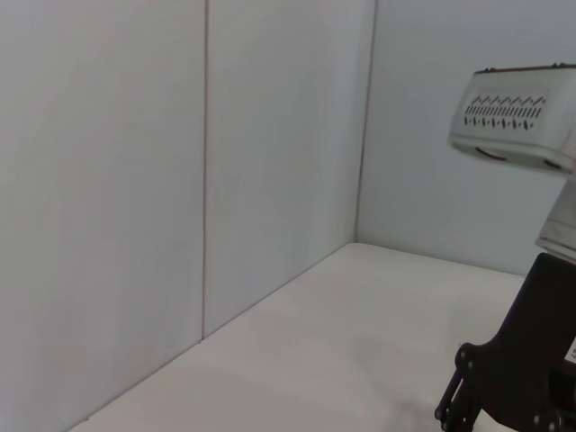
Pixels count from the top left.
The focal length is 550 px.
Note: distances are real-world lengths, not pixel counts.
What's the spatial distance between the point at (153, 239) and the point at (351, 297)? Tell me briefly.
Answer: ~11.4 in
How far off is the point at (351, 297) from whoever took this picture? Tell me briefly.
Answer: 25.5 in.
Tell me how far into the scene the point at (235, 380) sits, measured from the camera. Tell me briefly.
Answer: About 18.4 in.
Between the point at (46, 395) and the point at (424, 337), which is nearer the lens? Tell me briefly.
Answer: The point at (46, 395) is in front.
